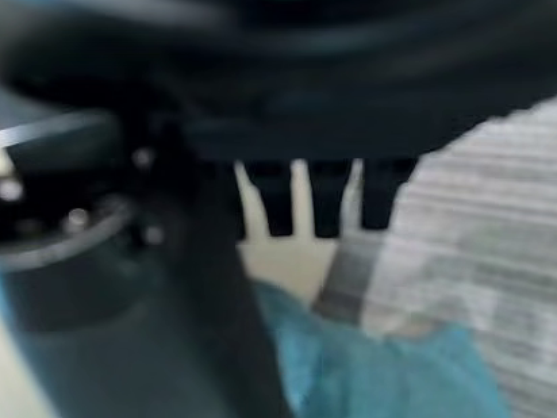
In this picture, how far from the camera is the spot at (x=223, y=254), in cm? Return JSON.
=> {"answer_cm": 8.8}
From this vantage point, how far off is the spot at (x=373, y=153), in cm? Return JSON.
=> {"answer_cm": 7.2}
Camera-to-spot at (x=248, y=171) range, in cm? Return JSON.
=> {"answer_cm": 10.1}
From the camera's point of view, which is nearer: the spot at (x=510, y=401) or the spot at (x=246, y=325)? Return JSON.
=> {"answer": "spot at (x=246, y=325)"}
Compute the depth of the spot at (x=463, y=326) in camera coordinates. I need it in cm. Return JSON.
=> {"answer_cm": 40.7}
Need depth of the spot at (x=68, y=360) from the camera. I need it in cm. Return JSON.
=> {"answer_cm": 7.3}
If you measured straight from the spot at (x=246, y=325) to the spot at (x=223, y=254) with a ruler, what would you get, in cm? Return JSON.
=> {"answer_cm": 1.8}
